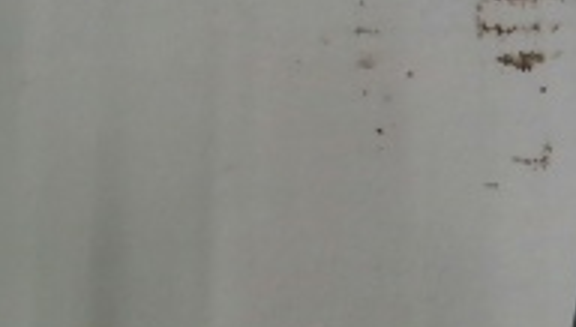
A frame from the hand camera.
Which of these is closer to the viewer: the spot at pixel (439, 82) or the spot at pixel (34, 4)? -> the spot at pixel (34, 4)
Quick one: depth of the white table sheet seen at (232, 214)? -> 0.198 metres
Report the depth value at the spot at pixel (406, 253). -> 0.211 metres
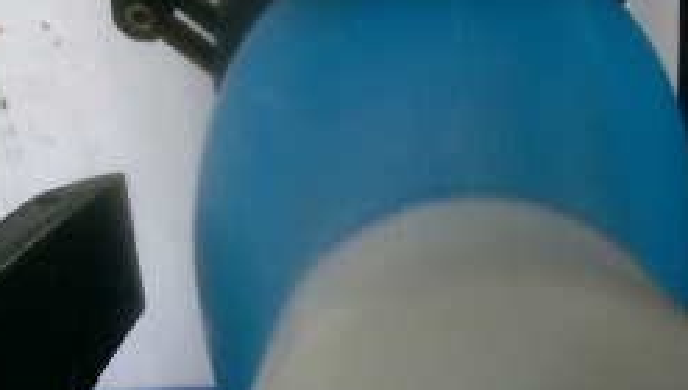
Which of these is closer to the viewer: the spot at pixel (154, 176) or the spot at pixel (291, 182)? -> the spot at pixel (291, 182)
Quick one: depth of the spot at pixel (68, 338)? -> 0.081 metres
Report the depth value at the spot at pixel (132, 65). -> 0.260 metres
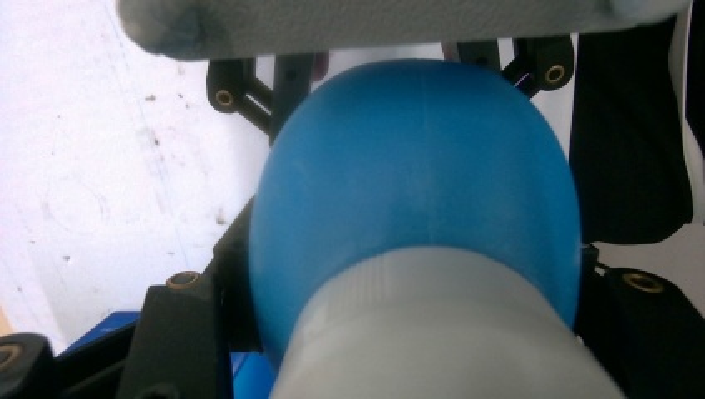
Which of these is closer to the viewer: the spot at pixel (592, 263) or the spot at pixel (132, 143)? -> the spot at pixel (592, 263)
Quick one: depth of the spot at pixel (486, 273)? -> 0.064 metres
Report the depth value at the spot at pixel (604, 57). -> 0.301 metres
